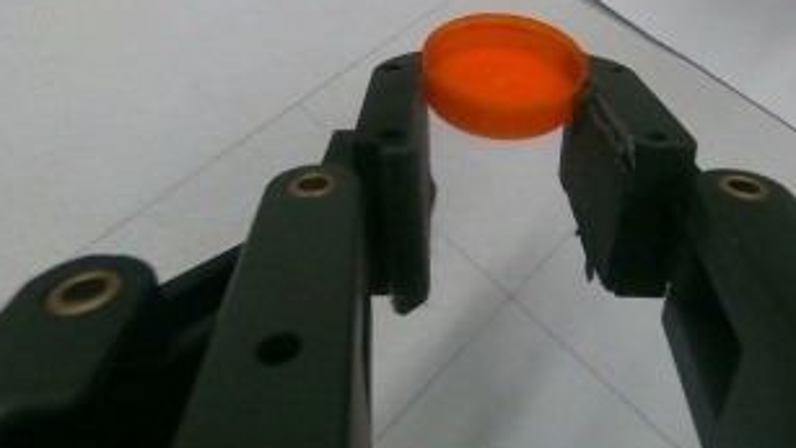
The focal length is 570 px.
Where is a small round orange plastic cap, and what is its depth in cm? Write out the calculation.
Location: (506, 66)
Endpoints: (423, 76), (584, 76)
Size in pixels = 584 - 423 = 161 px
Real size ≈ 3.1 cm
Depth = focal length × real size / size in pixels = 570 × 3.1 / 161 = 11.0 cm
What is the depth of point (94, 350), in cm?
5.2
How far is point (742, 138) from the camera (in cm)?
18.4
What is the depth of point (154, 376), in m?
0.06
